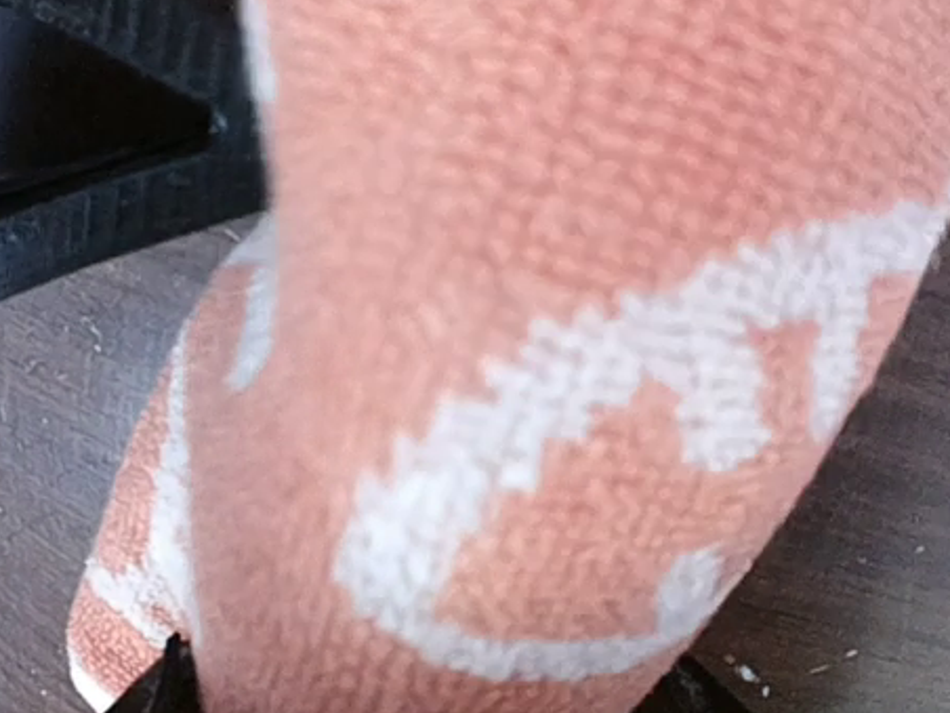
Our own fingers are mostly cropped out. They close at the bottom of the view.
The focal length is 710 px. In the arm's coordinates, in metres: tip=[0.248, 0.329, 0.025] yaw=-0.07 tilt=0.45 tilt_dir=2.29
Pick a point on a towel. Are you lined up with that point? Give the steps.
Towel: pixel (623, 76)
Where the gripper would land: (456, 625)
Error right in the picture ≈ 0.026 m
Error up in the picture ≈ 0.075 m
Picture right, in the arm's axes = (cos(yaw), sin(yaw)) = (cos(-0.07), sin(-0.07)) = (0.998, -0.070)
Picture up, in the arm's axes = (-sin(yaw), cos(yaw)) = (0.070, 0.998)
Move = error right * picture right + error up * picture up = 0.026 * (0.998, -0.070) + 0.075 * (0.070, 0.998) = (0.031, 0.073) m
Goal = tip + move = (0.248, 0.329) + (0.031, 0.073) = (0.279, 0.402) m
Length of the move = sqrt(0.031^2 + 0.073^2) = 0.079 m
Lined up (within 0.02 m)? 0.079 >= 0.02, so no
